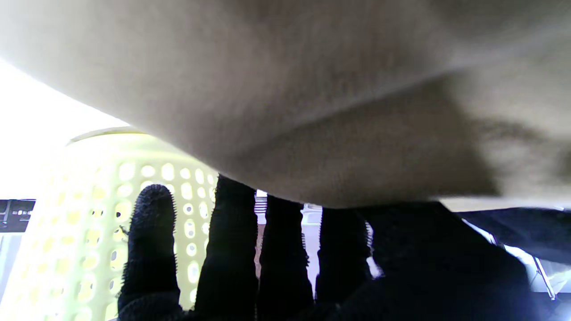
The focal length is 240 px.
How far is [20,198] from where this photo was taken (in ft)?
1.115

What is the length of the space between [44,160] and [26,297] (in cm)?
14.9

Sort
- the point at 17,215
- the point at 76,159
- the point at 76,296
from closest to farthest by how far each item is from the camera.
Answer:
1. the point at 76,296
2. the point at 76,159
3. the point at 17,215

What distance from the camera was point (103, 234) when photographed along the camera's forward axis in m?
0.181

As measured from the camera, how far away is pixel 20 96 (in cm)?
16.7

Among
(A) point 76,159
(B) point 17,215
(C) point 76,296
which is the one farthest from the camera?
(B) point 17,215

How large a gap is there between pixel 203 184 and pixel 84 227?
0.320 feet

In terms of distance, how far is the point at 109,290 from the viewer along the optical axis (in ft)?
0.542

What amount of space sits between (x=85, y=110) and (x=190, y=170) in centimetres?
9.5

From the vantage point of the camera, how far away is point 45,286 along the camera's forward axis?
0.165 m

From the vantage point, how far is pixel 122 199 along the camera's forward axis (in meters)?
0.195

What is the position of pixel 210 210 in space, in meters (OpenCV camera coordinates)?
(-0.065, 0.045, 0.236)

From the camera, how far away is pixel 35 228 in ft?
0.628

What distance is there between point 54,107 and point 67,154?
0.054 m

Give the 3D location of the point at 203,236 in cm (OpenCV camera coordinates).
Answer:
(-6.6, 6.4, 21.4)

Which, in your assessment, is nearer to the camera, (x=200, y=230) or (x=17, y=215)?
(x=200, y=230)

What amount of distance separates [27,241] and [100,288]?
0.277 feet

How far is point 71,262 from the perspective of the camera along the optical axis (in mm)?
171

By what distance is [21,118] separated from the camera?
0.617 ft

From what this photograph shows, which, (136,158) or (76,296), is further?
(136,158)

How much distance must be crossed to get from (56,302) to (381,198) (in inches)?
8.40

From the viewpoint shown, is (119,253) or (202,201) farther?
(202,201)

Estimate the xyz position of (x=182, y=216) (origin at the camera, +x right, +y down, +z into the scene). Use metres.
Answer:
(-0.082, 0.045, 0.209)
